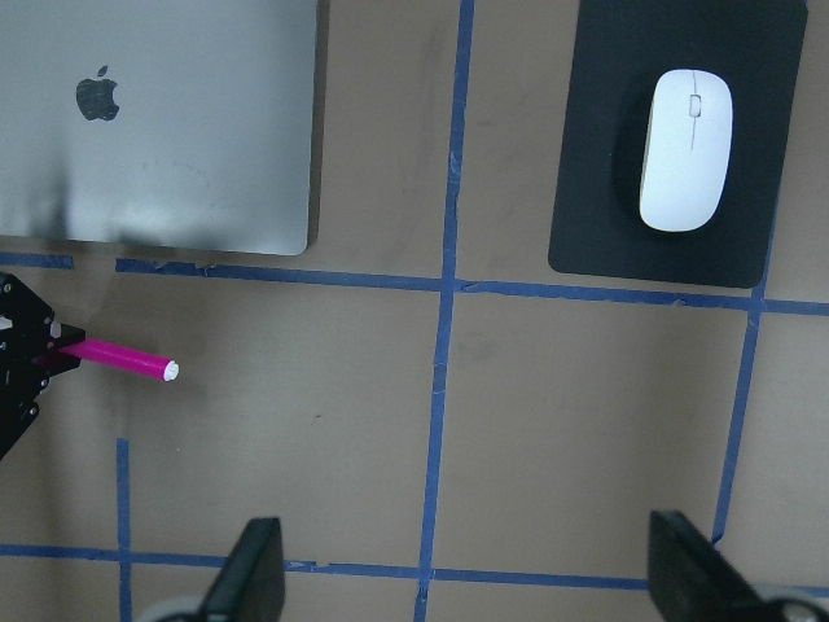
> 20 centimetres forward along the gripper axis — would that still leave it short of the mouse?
yes
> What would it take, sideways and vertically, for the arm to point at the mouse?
right: 17.5 centimetres and up: 14.0 centimetres
